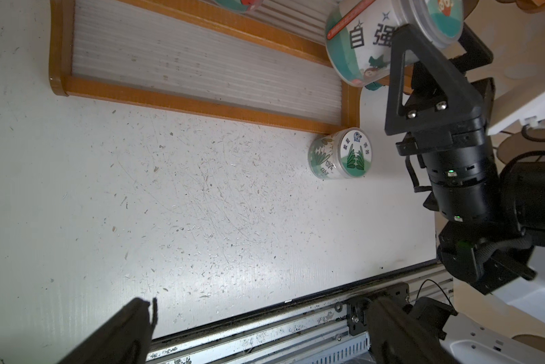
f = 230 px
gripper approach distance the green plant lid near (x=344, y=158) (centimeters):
29.7
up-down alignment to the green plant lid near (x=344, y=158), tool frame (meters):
down: 0.056
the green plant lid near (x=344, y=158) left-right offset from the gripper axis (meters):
right: 0.140
